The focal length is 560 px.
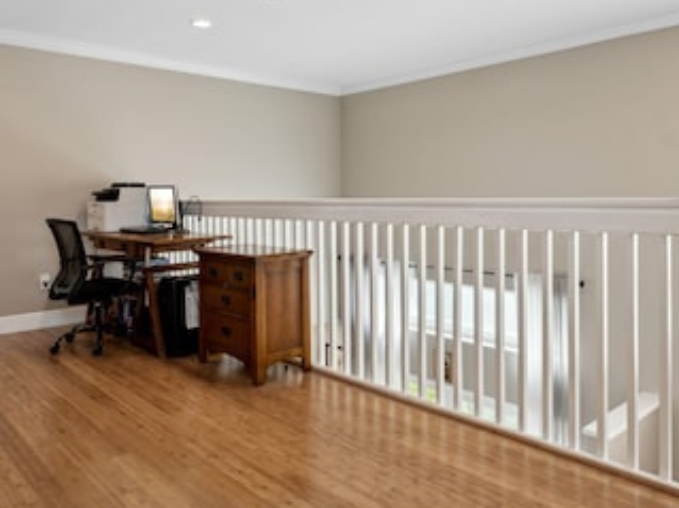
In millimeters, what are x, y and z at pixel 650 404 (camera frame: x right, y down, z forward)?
(2171, 1038, 3859)

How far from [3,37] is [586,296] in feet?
16.6

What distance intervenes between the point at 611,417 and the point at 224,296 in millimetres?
2507

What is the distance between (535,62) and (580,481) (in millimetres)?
3734

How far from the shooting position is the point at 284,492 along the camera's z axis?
213cm

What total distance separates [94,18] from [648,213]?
398 cm

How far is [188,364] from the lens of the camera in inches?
147

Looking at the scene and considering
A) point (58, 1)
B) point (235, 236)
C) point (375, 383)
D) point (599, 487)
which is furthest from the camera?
point (235, 236)

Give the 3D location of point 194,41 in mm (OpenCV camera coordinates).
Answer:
(-1231, -1845, 4762)

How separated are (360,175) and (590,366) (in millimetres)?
3424

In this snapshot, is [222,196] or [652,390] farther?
[222,196]

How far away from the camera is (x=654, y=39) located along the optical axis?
154 inches

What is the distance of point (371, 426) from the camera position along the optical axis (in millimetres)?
2670

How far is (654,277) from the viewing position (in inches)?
153

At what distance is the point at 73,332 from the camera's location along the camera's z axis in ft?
13.9

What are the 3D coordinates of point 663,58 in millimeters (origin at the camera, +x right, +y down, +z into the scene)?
(2405, -1456, 3891)

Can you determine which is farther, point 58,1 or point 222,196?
point 222,196

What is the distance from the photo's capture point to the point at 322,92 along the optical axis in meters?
6.62

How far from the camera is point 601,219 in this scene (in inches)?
83.3

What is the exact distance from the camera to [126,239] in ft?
13.6

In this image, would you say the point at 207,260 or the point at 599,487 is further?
the point at 207,260

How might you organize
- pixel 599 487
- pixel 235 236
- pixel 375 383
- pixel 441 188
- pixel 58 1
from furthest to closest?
pixel 441 188, pixel 235 236, pixel 58 1, pixel 375 383, pixel 599 487

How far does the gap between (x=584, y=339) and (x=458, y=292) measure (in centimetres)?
214
